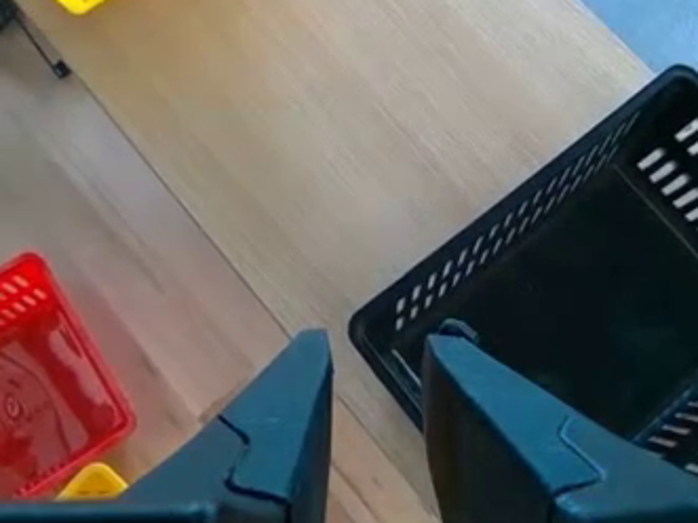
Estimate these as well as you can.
### distance from camera to the spot at (5,325)?
around 39.6 cm

### distance from camera to the spot at (625,22)?
around 142.0 cm

### distance from camera to the spot at (597,146)?
around 25.2 cm

### distance from camera to the spot at (380,30)?
around 30.2 cm

### distance from camera to the spot at (108,338)?
around 40.6 cm

### distance from camera to the spot at (140,427)?
around 39.7 cm

### Depth reading at the spot at (127,155)?
around 43.2 cm

